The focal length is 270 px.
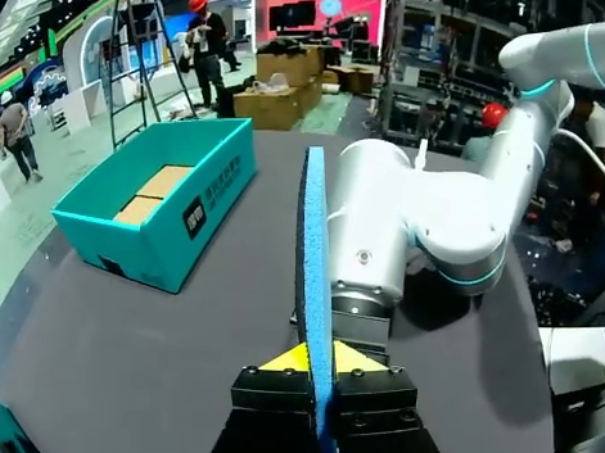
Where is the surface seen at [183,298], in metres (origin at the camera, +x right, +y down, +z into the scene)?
(-0.194, 0.110, 0.395)

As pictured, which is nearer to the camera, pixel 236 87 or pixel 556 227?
pixel 556 227

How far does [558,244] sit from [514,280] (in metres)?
1.88

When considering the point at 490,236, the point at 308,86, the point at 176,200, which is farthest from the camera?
the point at 308,86

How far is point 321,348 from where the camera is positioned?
0.09 metres

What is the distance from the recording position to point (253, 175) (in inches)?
25.71

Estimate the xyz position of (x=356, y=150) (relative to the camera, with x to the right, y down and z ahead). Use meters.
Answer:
(0.063, -0.091, 0.312)

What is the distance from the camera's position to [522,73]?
28.7cm

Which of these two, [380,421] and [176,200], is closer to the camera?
[380,421]

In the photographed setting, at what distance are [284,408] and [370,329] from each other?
171 mm

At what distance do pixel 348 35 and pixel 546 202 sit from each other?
17.225ft

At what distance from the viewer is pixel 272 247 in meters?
0.47

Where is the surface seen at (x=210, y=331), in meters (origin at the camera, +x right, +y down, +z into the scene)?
(-0.136, 0.147, 0.353)

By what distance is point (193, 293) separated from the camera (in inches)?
15.87

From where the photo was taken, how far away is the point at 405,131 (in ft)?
6.77

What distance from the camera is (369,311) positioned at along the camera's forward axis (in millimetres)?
240

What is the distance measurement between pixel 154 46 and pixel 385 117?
518.7 cm

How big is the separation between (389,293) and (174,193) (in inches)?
12.38

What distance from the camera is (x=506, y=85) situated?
1509 millimetres

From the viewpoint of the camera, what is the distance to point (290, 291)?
403 mm

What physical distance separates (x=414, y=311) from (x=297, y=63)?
2797 millimetres

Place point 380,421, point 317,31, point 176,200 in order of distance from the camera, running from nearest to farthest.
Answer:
1. point 380,421
2. point 176,200
3. point 317,31

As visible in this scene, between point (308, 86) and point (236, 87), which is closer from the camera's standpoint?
point (236, 87)
